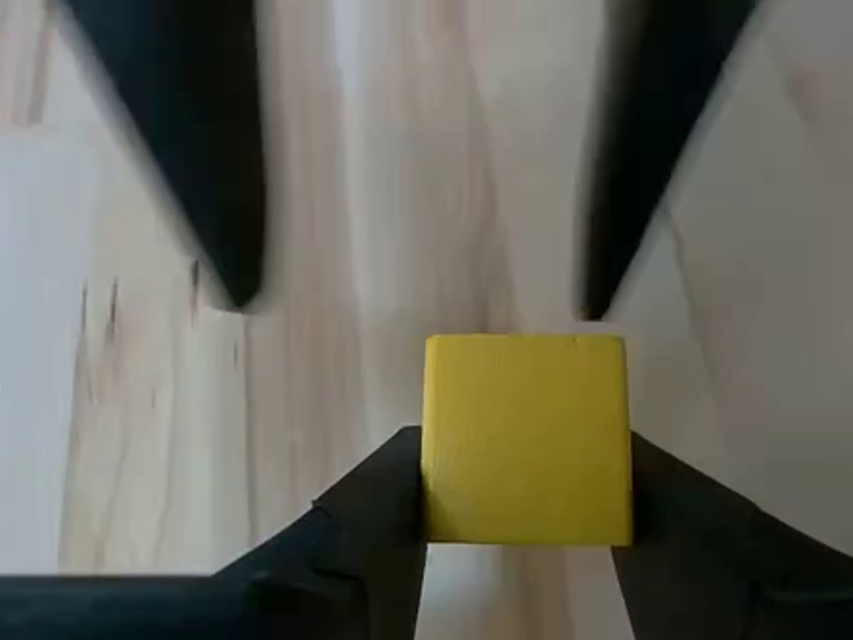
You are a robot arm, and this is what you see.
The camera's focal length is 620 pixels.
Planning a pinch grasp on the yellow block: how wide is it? 29 millimeters
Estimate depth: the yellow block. 87 millimeters
